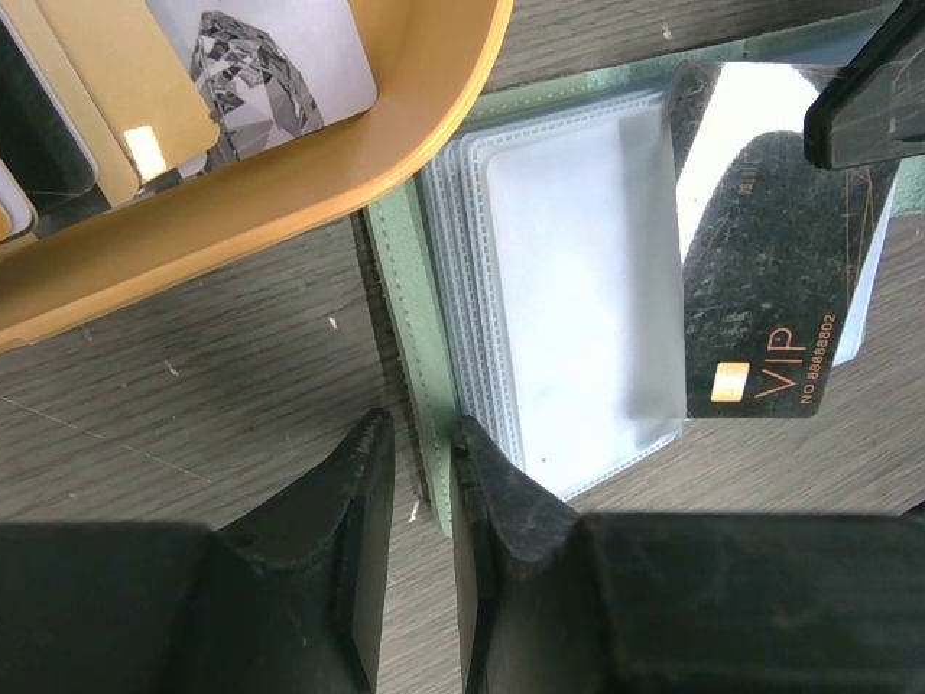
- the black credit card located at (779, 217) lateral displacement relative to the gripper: Right by 8.4 cm
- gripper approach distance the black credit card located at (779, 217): 3.4 cm
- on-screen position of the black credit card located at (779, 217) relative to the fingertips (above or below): Above
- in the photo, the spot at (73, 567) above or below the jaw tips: Below
